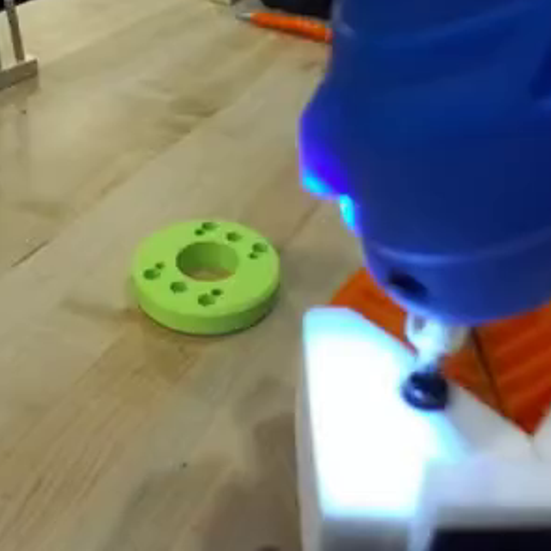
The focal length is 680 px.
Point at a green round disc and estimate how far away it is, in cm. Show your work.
Position in the image: (208, 262)
Edges: (131, 277), (279, 277)
Size in pixels = 279 - 131 = 148 px
Real size ~ 8.6 cm
Distance from the camera = focal length * real size / size in pixels = 680 * 8.6 / 148 = 39.5 cm
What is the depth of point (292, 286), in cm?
42.6
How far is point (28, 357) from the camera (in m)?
0.365
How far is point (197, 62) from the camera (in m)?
0.688
